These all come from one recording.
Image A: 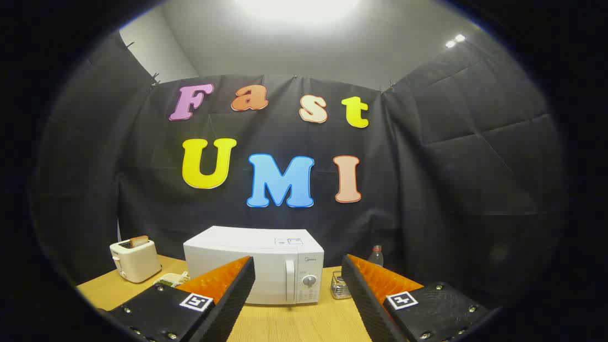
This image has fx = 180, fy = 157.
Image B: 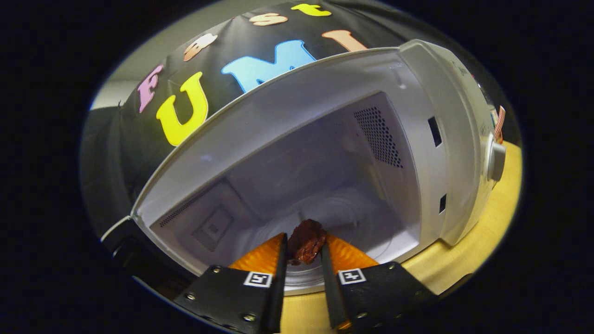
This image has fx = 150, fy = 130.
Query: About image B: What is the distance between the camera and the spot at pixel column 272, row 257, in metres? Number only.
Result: 0.090
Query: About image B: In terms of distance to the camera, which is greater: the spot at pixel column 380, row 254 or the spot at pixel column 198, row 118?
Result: spot at pixel column 198, row 118
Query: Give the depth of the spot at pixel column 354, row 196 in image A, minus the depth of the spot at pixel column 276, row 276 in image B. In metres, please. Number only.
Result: 0.897
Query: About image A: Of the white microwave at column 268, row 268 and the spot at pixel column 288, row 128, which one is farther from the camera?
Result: spot at pixel column 288, row 128
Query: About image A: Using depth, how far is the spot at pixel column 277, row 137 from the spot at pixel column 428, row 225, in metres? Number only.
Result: 0.924
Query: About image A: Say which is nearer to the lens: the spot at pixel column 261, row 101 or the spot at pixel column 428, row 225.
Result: spot at pixel column 428, row 225
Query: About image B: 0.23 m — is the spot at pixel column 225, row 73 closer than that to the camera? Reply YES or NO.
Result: NO.
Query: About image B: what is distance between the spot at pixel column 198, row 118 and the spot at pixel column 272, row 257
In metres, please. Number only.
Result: 0.596
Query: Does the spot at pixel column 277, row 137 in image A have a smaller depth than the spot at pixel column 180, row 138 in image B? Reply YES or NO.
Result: NO.
